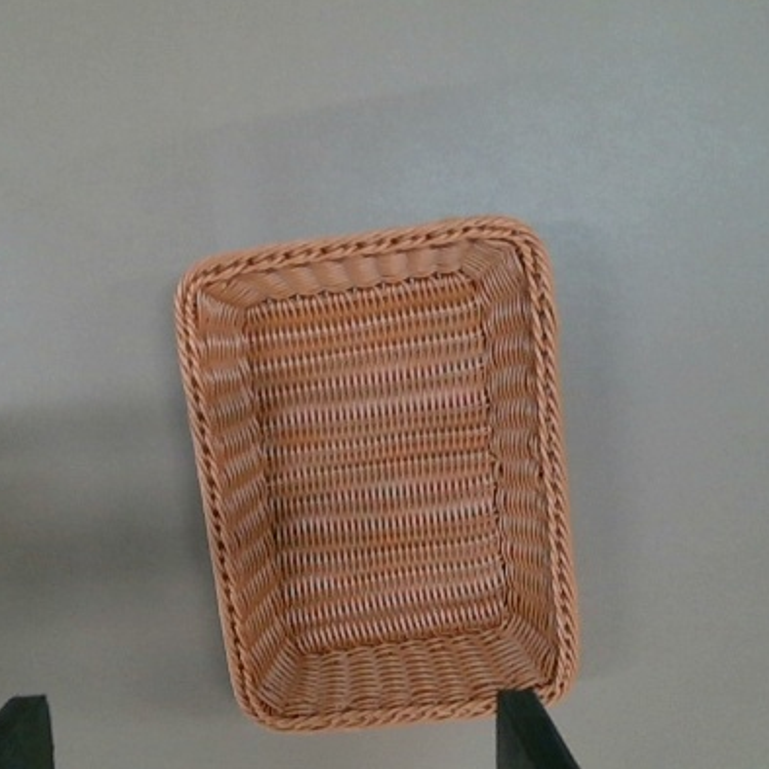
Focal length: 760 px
Q1. How far does the TCP still need to travel forward to reach the level of the basket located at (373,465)?
A: 190 millimeters
B: 397 millimeters
C: 832 millimeters
D: 91 millimeters
A1. B

Q2. left or right for the basket
A: left
B: right
A2. B

